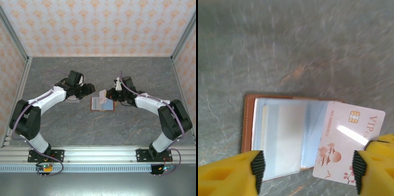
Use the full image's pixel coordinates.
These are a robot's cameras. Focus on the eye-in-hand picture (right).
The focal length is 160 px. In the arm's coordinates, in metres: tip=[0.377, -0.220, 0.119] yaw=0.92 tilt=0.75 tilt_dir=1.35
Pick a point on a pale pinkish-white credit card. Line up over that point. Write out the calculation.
Pale pinkish-white credit card: at (349, 141)
Spot straight below the gripper: (247, 120)
Gap right in the picture ≈ 0.071 m
Gap up in the picture ≈ -0.017 m
Picture right, in the arm's axes = (cos(yaw), sin(yaw)) = (cos(0.92), sin(0.92)) = (0.606, 0.796)
Picture up, in the arm's axes = (-sin(yaw), cos(yaw)) = (-0.796, 0.606)
Move = gap right × picture right + gap up × picture up = 0.071 × (0.606, 0.796) + (-0.017) × (-0.796, 0.606) = (0.057, 0.046) m
New position = tip + move = (0.377, -0.220) + (0.057, 0.046) = (0.434, -0.174) m
Distance to move = √(0.057² + 0.046²) = 0.073 m
Lined up before the move (within 0.02 m)? 0.073 ≥ 0.02, so no
